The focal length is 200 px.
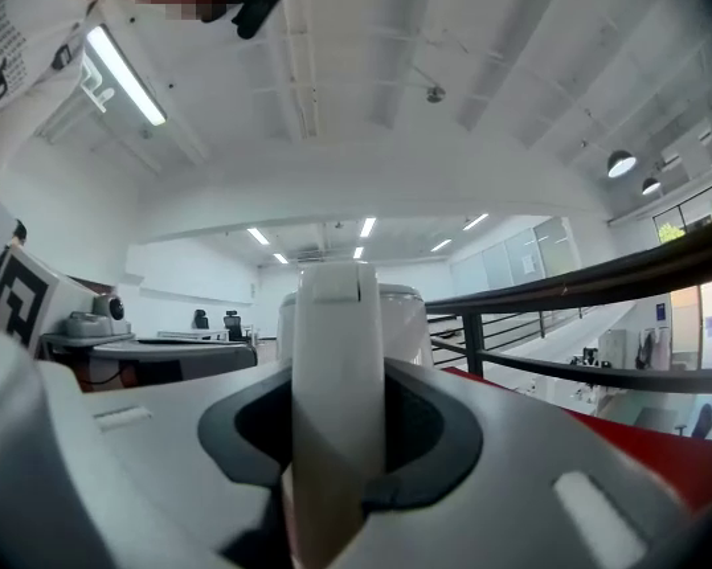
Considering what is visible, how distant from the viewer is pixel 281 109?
5.770 ft

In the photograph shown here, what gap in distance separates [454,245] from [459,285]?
1.409 m

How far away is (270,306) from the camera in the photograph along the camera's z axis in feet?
19.393

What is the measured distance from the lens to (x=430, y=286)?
6.368 m

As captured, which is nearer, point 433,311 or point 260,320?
point 433,311

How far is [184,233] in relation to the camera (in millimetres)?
2042

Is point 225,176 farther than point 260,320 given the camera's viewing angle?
No

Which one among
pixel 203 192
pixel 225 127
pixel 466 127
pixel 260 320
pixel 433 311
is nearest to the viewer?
pixel 433 311

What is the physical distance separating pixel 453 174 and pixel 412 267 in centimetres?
406.2

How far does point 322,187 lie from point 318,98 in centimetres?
114.5

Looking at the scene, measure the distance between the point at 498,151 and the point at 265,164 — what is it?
3.752 metres

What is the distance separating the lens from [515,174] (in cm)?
251.5

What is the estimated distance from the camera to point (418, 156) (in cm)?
238.0

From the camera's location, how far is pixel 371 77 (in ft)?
5.123

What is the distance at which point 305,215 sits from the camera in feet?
7.145

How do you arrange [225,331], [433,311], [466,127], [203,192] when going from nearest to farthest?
[433,311]
[203,192]
[466,127]
[225,331]

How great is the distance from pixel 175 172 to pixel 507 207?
16.944ft

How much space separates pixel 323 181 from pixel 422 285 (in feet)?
16.509

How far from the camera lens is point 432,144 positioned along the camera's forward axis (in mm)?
2416

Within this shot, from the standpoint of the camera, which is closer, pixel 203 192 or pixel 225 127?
pixel 225 127

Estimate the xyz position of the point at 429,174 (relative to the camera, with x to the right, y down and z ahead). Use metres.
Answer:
(1.029, -1.486, 2.374)

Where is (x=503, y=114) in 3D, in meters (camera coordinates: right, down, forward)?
(2.399, -2.570, 2.029)

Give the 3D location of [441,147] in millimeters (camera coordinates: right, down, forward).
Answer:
(1317, -2010, 2427)
